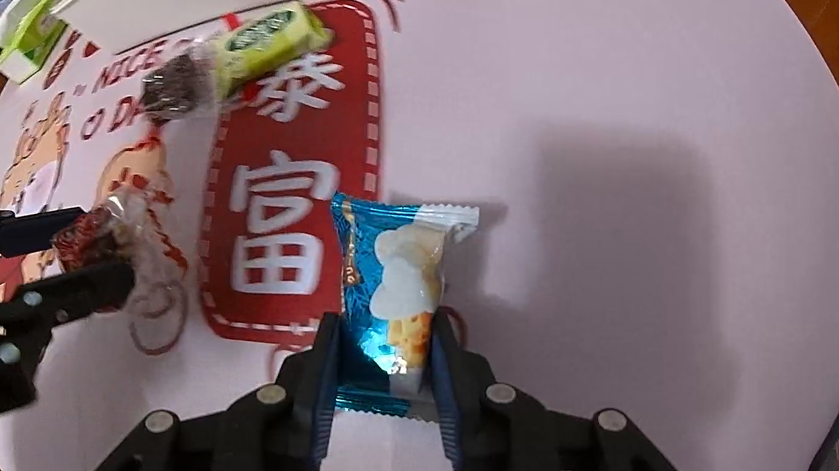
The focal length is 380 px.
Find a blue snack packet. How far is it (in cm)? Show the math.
Pixel: (390, 246)
Edges: (383, 413), (405, 205)
Size in pixels = sqrt((405 - 383)^2 + (413 - 205)^2) = 209 px
True size ≈ 6.6 cm
Distance = focal length * true size / size in pixels = 380 * 6.6 / 209 = 12.0 cm
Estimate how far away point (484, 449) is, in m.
0.064
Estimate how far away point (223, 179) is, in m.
0.183
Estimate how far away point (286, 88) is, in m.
0.195
